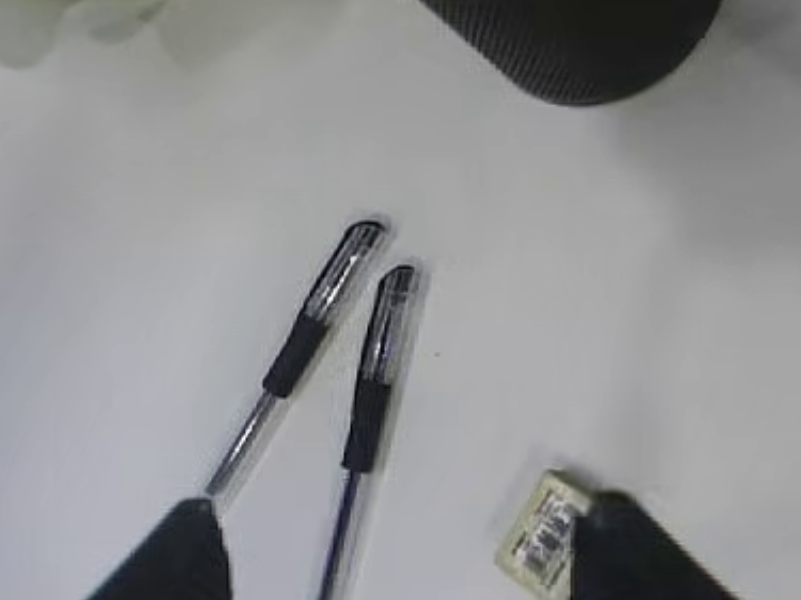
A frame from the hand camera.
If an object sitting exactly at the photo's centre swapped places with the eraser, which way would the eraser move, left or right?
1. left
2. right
1. left
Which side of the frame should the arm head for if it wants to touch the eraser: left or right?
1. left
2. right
2. right
